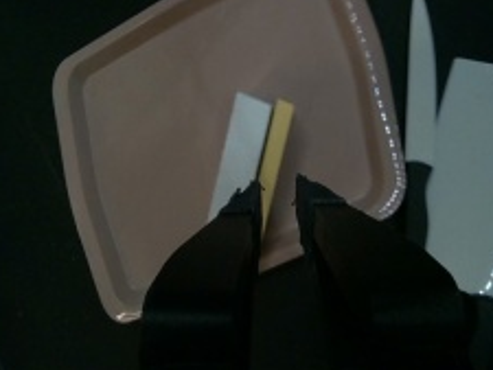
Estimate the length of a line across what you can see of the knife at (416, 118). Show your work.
Physical span ≈ 1.6 cm
Edges: (406, 118), (434, 118)
Span in pixels = 434 - 406 = 28 px
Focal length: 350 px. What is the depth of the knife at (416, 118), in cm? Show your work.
Depth = focal length · physical span / span in pixels = 350 · 1.6 / 28 = 20.0 cm
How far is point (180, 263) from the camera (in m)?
0.09
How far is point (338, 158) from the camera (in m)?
0.22
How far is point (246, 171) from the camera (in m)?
0.19
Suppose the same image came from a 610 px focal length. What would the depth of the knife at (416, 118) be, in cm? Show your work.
Depth = focal length · physical span / span in pixels = 610 · 1.6 / 28 = 34.9 cm
